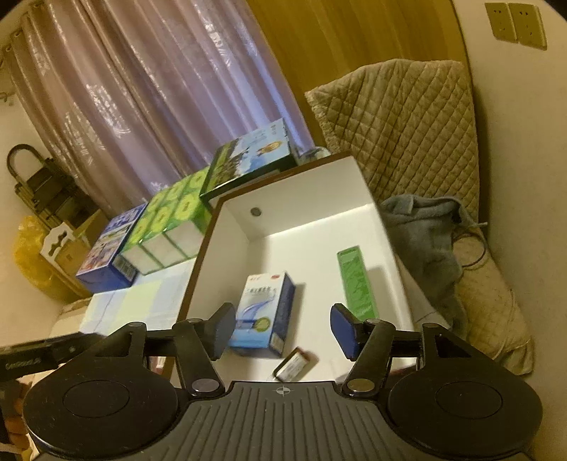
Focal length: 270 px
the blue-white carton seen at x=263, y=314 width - 74 mm
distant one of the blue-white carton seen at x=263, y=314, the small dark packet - the blue-white carton
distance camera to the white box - 439 mm
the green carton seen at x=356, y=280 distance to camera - 296 mm
